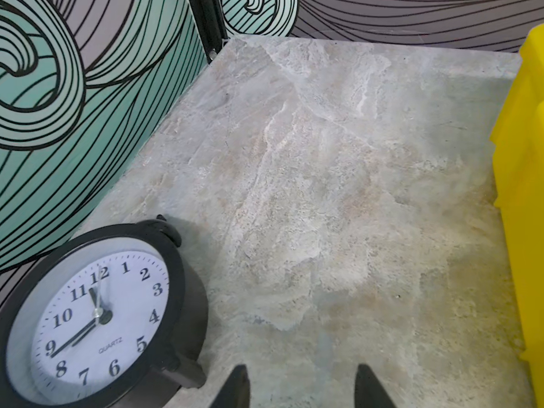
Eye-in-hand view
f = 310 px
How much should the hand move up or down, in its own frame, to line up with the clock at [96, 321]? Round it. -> The gripper's vertical error to the clock at [96, 321], expressed in its own frame, is 4cm down.
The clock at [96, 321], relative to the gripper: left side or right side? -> The clock at [96, 321] lies to the gripper's left.
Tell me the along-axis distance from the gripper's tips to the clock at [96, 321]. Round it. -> The approach-axis offset between the TCP and the clock at [96, 321] is 6cm.
